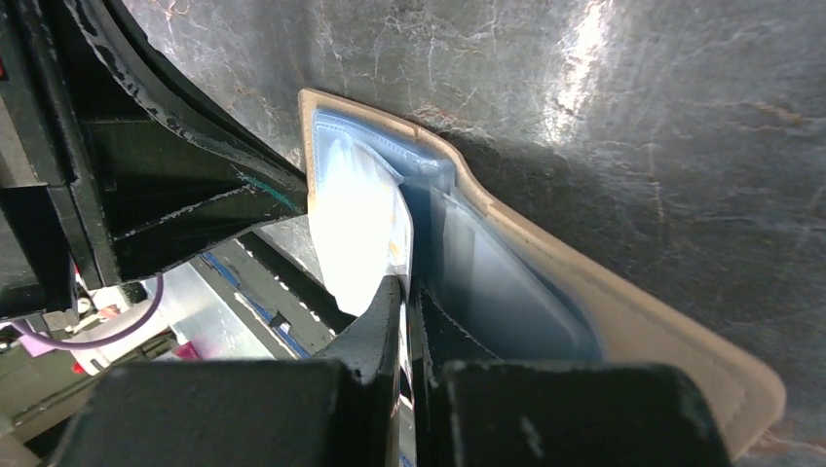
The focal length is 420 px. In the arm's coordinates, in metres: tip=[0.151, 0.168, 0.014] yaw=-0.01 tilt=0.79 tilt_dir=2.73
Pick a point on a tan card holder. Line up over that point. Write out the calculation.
Tan card holder: at (646, 333)
Where the gripper would land: (426, 270)
Gap right in the picture ≈ 0.072 m
Gap up in the picture ≈ 0.020 m (measured in the arm's xy plane; from this camera angle, the point appears below the landing spot)
Picture right, in the arm's axes = (cos(yaw), sin(yaw)) = (cos(-0.01), sin(-0.01)) = (1.000, -0.010)
Picture up, in the arm's axes = (-sin(yaw), cos(yaw)) = (0.010, 1.000)
Move = gap right × picture right + gap up × picture up = 0.072 × (1.000, -0.010) + 0.020 × (0.010, 1.000) = (0.072, 0.019) m
Target = tip + move = (0.151, 0.168) + (0.072, 0.019) = (0.223, 0.187) m
Distance to move = √(0.072² + 0.019²) = 0.074 m
Lined up already (within 0.02 m)? 0.074 ≥ 0.02, so no
